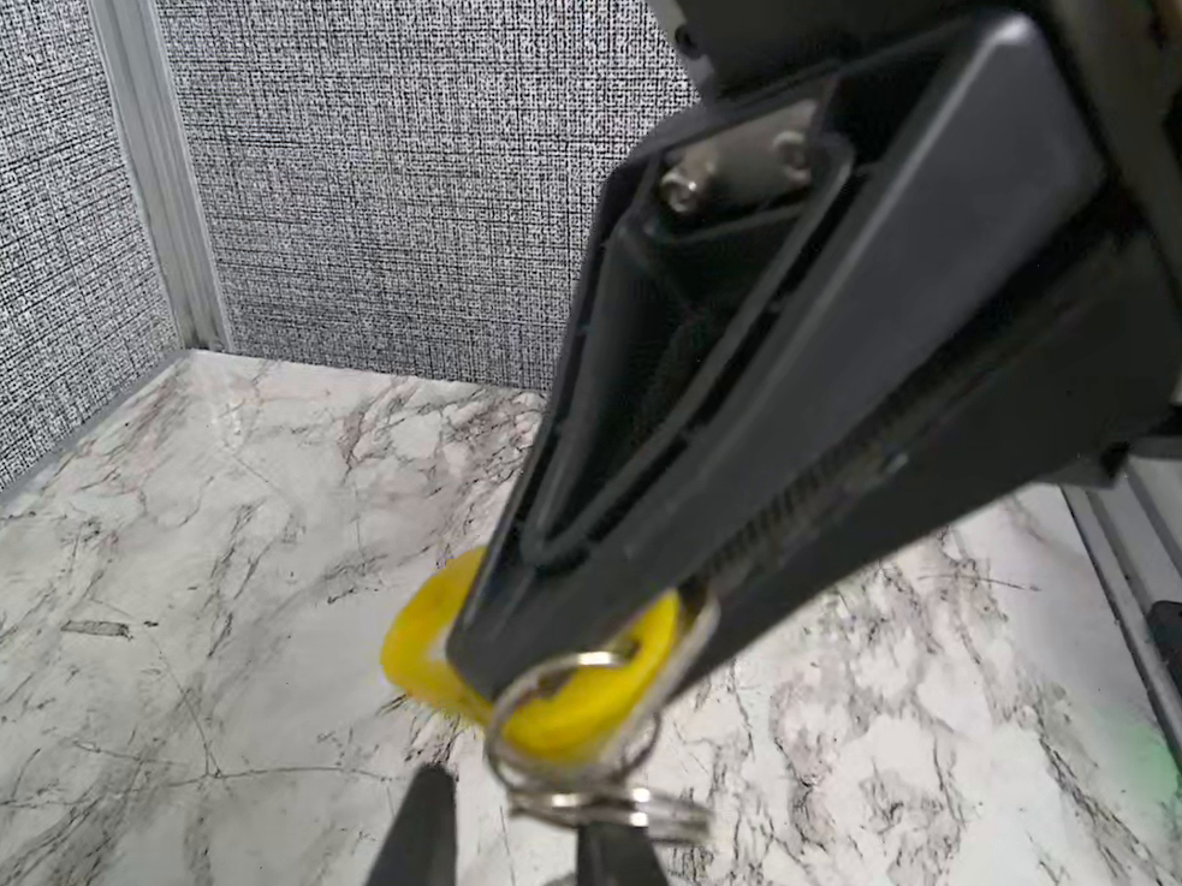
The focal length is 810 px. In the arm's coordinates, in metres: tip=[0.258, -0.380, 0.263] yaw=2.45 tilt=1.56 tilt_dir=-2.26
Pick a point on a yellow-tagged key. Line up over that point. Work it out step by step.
Yellow-tagged key: at (558, 718)
Where the gripper would land: (503, 814)
Gap right in the image ≈ 0.006 m
Gap up in the image ≈ -0.008 m (measured parallel to the ground, though from here the point appears above the landing spot)
Image right, in the arm's axes = (cos(yaw), sin(yaw)) = (cos(2.45), sin(2.45)) = (-0.770, 0.638)
Image up, in the arm's axes = (-sin(yaw), cos(yaw)) = (-0.638, -0.770)
Move = gap right · image right + gap up · image up = 0.006 · (-0.770, 0.638) + (-0.008) · (-0.638, -0.770) = (0.000, 0.010) m
New position = tip + move = (0.258, -0.380) + (0.000, 0.010) = (0.258, -0.370) m
Distance to move = √(0.000² + 0.010²) = 0.010 m
Lined up before the move (within 0.02 m)? 0.010 < 0.02, so yes
